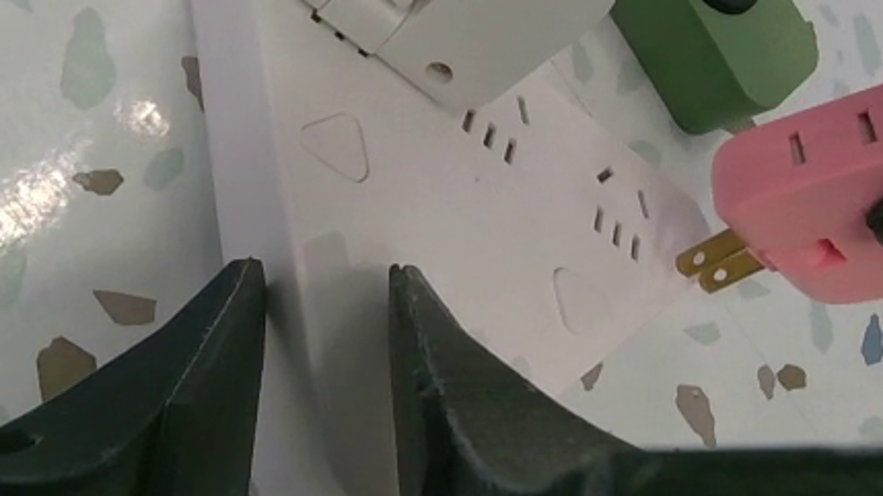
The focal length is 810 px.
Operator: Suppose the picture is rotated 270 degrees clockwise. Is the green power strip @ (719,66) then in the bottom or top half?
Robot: Top.
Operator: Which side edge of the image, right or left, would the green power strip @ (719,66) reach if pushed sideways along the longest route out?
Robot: Left.
